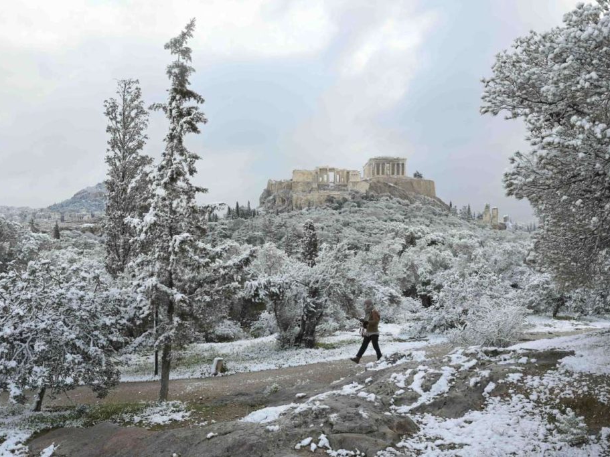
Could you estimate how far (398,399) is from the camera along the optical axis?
8.78 m

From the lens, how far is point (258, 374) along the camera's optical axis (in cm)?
1689

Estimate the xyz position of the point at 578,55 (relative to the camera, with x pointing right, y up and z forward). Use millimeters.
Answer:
(4315, 2732, 6728)

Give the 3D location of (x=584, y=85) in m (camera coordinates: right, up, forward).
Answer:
(4.06, 2.08, 6.21)

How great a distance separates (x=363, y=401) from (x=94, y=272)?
9828 millimetres

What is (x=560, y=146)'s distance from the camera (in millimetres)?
6975

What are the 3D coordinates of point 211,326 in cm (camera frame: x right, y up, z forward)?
(-307, -324, 1415)

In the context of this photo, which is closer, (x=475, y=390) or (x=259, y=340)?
(x=475, y=390)

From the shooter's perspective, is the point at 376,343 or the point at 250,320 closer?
the point at 376,343

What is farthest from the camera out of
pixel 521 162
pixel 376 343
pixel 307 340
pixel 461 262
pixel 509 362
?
pixel 461 262

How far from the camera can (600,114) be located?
6733mm

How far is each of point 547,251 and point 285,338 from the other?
15.0 meters

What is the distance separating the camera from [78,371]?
11417 millimetres

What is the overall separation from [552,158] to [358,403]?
18.4 ft

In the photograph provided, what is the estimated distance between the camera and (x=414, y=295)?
44076 millimetres

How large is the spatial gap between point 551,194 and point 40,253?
37899 mm

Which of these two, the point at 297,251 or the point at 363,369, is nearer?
the point at 363,369

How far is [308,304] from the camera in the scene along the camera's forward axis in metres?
22.6

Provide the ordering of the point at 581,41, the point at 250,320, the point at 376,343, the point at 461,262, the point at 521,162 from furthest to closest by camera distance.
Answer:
the point at 461,262, the point at 250,320, the point at 376,343, the point at 521,162, the point at 581,41

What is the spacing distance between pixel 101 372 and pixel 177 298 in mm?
2785

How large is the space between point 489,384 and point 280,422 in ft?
14.0

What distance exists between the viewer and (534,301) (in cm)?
2909

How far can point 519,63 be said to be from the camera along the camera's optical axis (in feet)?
26.5
